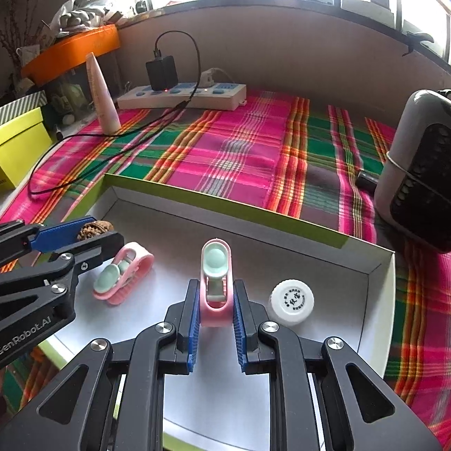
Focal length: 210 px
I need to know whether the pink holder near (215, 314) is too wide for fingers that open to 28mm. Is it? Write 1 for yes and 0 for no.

0

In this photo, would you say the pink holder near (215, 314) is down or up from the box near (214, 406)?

up

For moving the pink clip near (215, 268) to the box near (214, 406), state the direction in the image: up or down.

down

